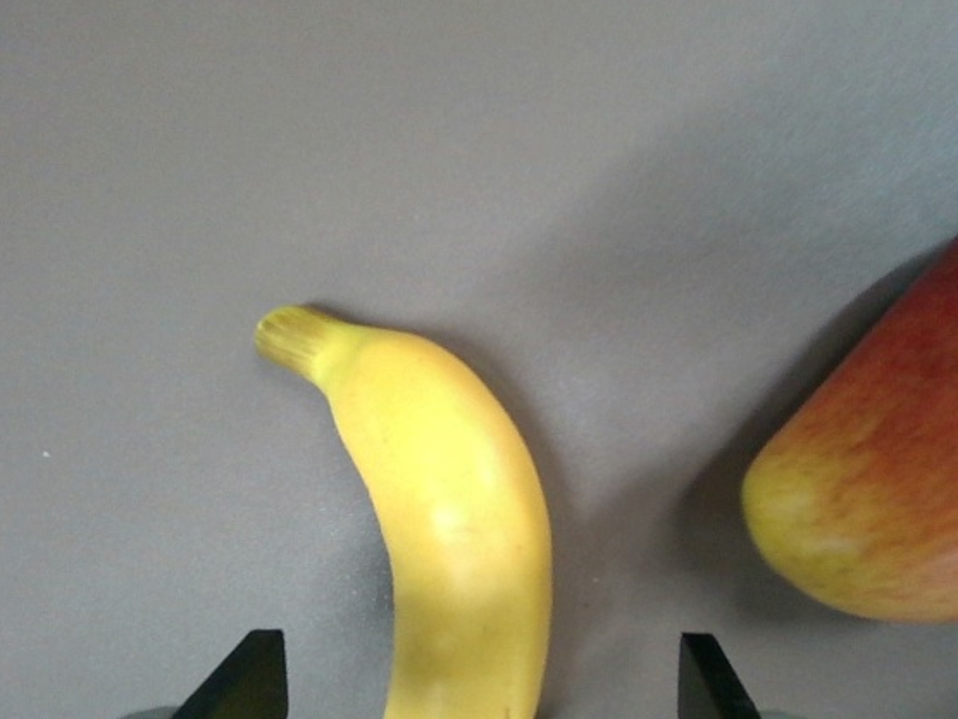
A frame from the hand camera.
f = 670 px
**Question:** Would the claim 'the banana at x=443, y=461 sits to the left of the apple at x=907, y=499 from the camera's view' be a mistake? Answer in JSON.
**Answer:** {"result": "no"}

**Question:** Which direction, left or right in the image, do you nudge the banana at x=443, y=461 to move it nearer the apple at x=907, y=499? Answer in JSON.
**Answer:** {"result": "right"}

